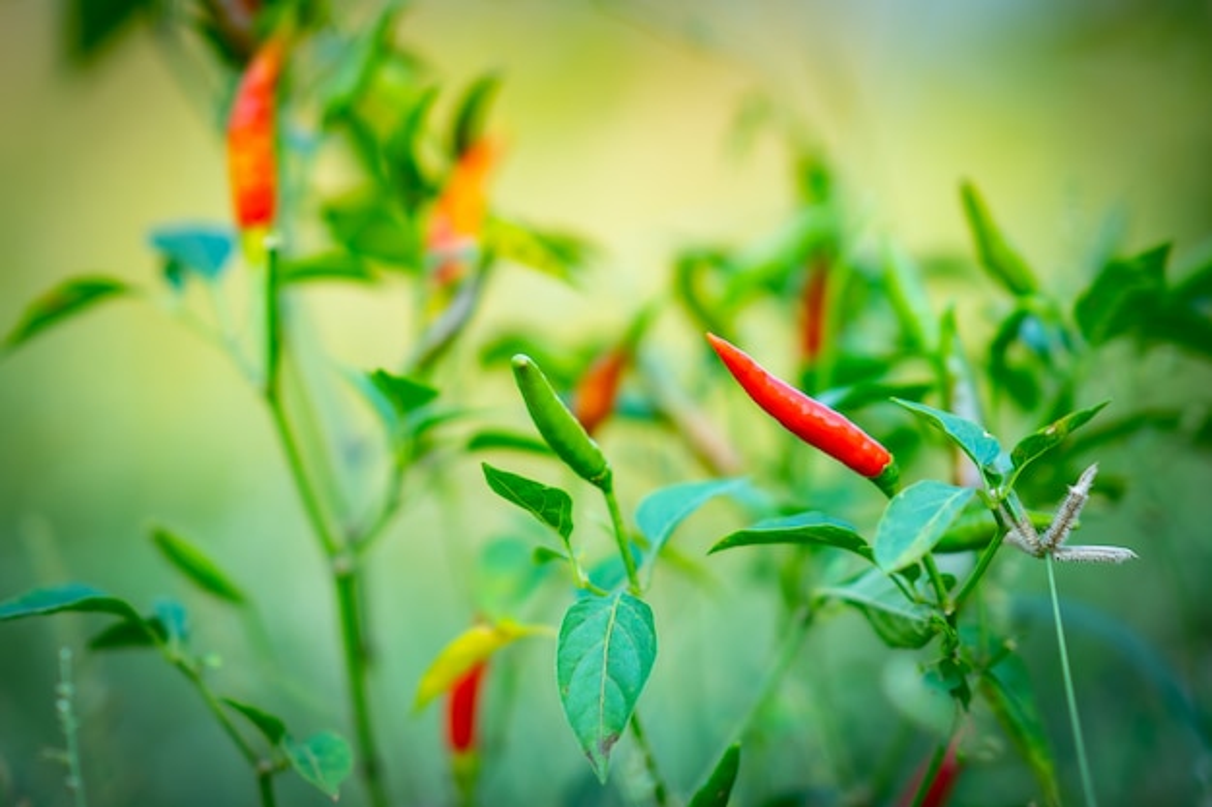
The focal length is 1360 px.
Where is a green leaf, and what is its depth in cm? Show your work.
Pixel: (603, 670)
Edge pixels: (599, 778), (614, 595)
Size in the image = √((614 - 599)² + (778 - 595)²) = 184 px
Real size ≈ 3.2 cm
Depth = focal length · real size / size in the image = 1360 · 3.2 / 184 = 23.7 cm
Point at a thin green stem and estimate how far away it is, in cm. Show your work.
Pixel: (622, 538)
Edge pixels: (606, 484), (637, 595)
Size in the image = √((637 - 606)² + (595 - 484)²) = 115 px
Real size ≈ 2.1 cm
Depth = focal length · real size / size in the image = 1360 · 2.1 / 115 = 24.8 cm
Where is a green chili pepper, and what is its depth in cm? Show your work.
Pixel: (560, 424)
Edge pixels: (514, 357), (606, 488)
Size in the image = √((606 - 514)² + (488 - 357)²) = 160 px
Real size ≈ 2.9 cm
Depth = focal length · real size / size in the image = 1360 · 2.9 / 160 = 24.6 cm
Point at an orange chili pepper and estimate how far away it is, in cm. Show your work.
Pixel: (254, 138)
Edge pixels: (246, 229), (270, 39)
Size in the image = √((270 - 246)² + (229 - 39)²) = 192 px
Real size ≈ 4.8 cm
Depth = focal length · real size / size in the image = 1360 · 4.8 / 192 = 34.0 cm
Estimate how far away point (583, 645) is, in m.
0.241
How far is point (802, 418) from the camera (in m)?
0.250
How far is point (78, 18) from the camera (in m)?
0.442
